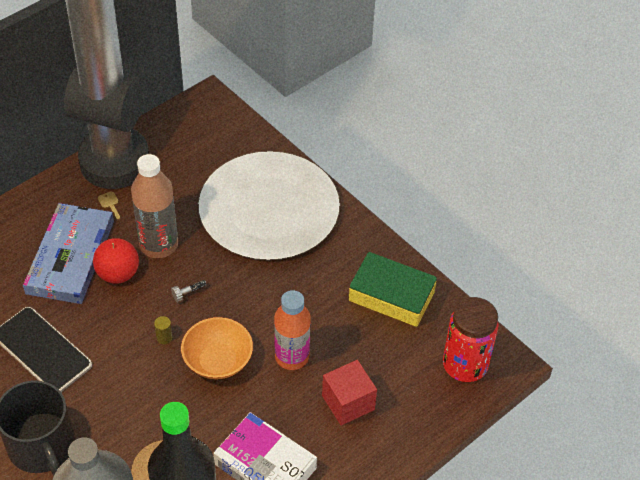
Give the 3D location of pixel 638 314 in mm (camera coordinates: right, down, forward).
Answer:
(680, 159, 2606)

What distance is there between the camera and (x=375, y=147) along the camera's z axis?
288.9cm

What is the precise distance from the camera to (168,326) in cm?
168.0

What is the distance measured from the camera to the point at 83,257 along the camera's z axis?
176.8cm

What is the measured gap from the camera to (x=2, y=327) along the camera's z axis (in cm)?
170.7

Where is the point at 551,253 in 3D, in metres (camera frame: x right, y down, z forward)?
(0.513, 0.030, 2.703)

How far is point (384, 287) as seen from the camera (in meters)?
1.731

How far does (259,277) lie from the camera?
1.782 metres

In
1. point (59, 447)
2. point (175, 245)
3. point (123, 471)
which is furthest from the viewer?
point (175, 245)

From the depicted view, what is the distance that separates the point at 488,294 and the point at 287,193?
34.55 inches

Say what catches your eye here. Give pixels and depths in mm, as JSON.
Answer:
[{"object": "phone", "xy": [43, 349], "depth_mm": 1686}, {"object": "key", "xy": [109, 202], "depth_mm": 1859}]

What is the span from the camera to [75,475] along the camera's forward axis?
1266 millimetres

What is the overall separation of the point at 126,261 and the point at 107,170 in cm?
19.2

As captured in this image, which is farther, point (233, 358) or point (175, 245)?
point (175, 245)

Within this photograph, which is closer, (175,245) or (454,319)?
(454,319)

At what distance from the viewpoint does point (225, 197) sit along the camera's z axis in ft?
6.123

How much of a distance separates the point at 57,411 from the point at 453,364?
533 millimetres

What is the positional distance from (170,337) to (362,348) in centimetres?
26.9
